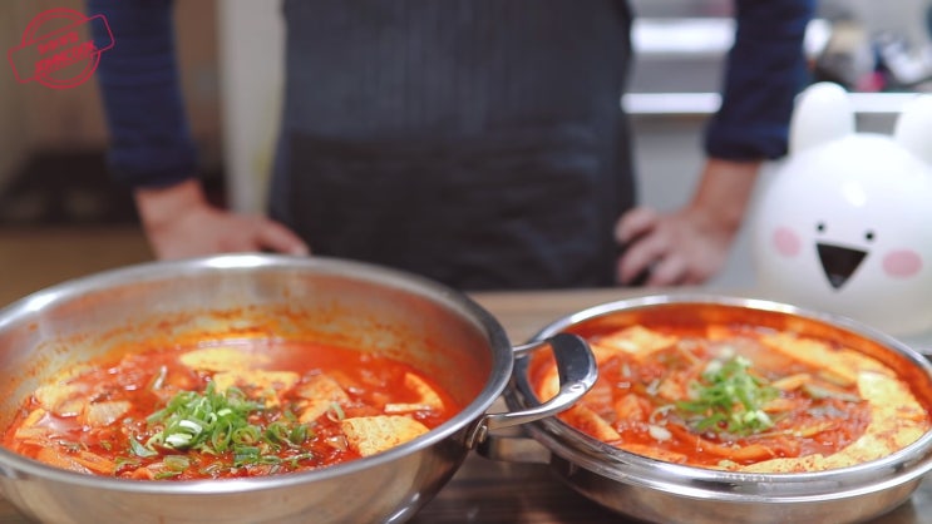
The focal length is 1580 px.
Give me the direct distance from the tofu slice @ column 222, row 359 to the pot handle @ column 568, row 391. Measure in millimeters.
Estimated: 244 millimeters.
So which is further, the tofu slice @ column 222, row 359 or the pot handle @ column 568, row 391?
The tofu slice is further away.
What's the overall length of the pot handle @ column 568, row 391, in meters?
0.082 meters or so.
